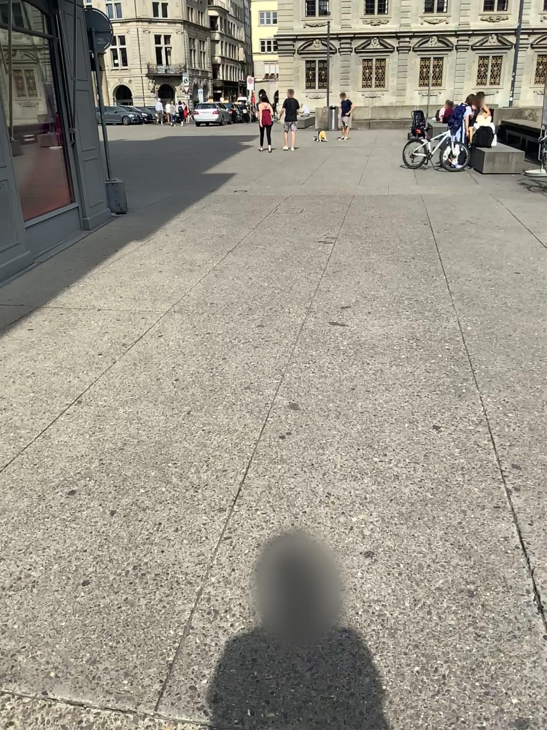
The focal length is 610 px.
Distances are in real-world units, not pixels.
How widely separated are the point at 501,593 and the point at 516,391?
1692mm

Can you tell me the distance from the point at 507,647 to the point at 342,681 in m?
0.53

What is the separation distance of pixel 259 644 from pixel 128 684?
0.40m

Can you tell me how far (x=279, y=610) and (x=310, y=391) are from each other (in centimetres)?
168

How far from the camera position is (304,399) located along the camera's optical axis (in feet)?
11.3

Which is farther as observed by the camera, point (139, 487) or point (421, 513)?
point (139, 487)

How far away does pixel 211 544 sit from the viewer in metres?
2.34

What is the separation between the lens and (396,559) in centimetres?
224

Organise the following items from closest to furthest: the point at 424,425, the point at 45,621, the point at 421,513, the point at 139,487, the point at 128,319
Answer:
1. the point at 45,621
2. the point at 421,513
3. the point at 139,487
4. the point at 424,425
5. the point at 128,319

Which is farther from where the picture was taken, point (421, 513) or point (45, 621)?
point (421, 513)

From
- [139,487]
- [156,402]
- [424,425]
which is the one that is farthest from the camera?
[156,402]

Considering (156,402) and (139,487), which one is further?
(156,402)

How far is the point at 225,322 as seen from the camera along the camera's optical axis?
4641mm

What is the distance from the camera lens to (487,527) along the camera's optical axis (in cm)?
238

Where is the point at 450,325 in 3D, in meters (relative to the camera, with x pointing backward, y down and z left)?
(-4.55, -0.24, -1.33)

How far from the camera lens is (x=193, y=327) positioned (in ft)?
15.0

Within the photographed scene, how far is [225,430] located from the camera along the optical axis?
3.16 m

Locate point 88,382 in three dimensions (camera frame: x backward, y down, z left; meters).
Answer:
(-3.77, 0.16, 1.14)

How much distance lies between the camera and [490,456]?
9.34 feet

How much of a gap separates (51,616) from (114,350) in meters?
2.40

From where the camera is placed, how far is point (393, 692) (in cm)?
174

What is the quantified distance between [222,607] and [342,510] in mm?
690

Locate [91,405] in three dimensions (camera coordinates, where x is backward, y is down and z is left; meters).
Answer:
(-3.48, 0.27, 1.04)
